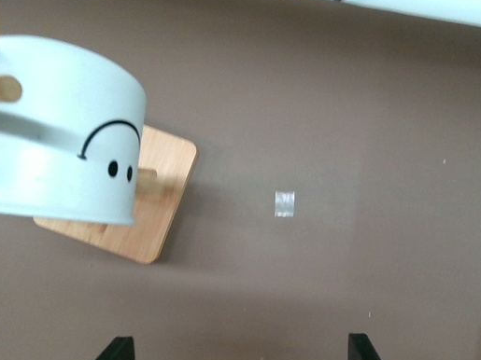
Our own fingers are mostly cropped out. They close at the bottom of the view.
my fingertips and the cup at pixel (51, 132), less than 200 mm apart?
Answer: yes
